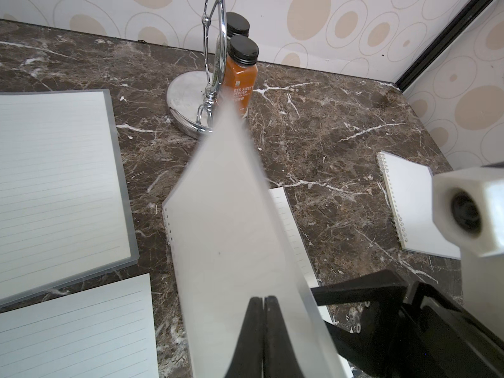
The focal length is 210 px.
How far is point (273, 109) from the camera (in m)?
0.45
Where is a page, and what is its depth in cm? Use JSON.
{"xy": [86, 334], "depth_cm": 20.9}
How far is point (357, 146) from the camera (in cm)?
47.9
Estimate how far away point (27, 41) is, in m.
0.34
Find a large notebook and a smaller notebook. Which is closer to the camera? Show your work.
Large notebook: pixel (48, 226), depth ~ 23.7 cm
Smaller notebook: pixel (407, 176), depth ~ 47.5 cm
Comparison: 23.7 < 47.5
Closer: large notebook
